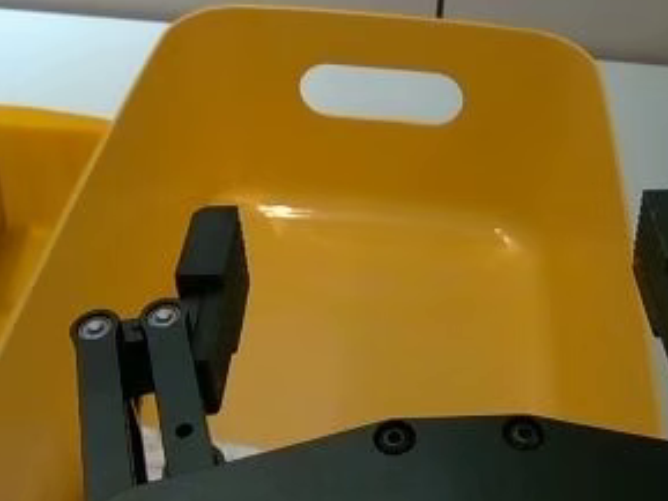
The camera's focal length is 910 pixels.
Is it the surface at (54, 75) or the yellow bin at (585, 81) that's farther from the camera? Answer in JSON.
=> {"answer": "surface at (54, 75)"}
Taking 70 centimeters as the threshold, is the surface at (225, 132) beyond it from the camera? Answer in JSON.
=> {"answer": false}
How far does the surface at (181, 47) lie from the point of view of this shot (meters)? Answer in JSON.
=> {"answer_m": 0.409}
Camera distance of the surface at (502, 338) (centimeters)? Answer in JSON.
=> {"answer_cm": 42.5}
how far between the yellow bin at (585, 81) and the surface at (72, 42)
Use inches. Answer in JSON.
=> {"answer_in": 13.8}
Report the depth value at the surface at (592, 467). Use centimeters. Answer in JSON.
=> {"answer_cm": 12.1}
